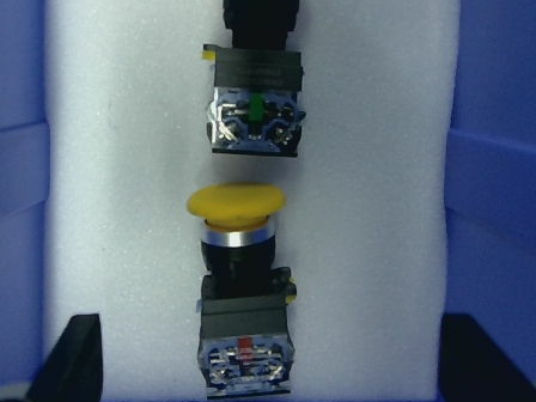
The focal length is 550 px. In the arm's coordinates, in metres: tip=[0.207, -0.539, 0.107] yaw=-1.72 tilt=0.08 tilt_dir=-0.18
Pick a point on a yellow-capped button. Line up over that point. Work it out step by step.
Yellow-capped button: pixel (236, 291)
Where the gripper would land: (266, 270)
Error right in the image ≈ -0.011 m
Error up in the image ≈ -0.008 m
Image right, in the arm's axes = (cos(yaw), sin(yaw)) = (cos(-1.72), sin(-1.72)) = (-0.149, -0.989)
Image up, in the arm's axes = (-sin(yaw), cos(yaw)) = (0.989, -0.149)
Move = error right · image right + error up · image up = -0.011 · (-0.149, -0.989) + (-0.008) · (0.989, -0.149) = (-0.006, 0.012) m
Goal = tip + move = (0.207, -0.539) + (-0.006, 0.012) = (0.201, -0.527) m
Length of the move = √((-0.006)² + 0.012²) = 0.013 m
Already lined up (within 0.02 m)? 0.013 < 0.02, so yes
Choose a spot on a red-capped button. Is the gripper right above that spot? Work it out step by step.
Red-capped button: pixel (261, 75)
Where the gripper would land: (266, 270)
Error right in the image ≈ 0.000 m
Error up in the image ≈ 0.075 m
Image right, in the arm's axes = (cos(yaw), sin(yaw)) = (cos(-1.72), sin(-1.72)) = (-0.149, -0.989)
Image up, in the arm's axes = (-sin(yaw), cos(yaw)) = (0.989, -0.149)
Move = error right · image right + error up · image up = 0.000 · (-0.149, -0.989) + 0.075 · (0.989, -0.149) = (0.074, -0.011) m
Goal = tip + move = (0.207, -0.539) + (0.074, -0.011) = (0.281, -0.550) m
Length of the move = √(0.074² + (-0.011)²) = 0.075 m
Lined up (within 0.02 m)? 0.075 ≥ 0.02, so no
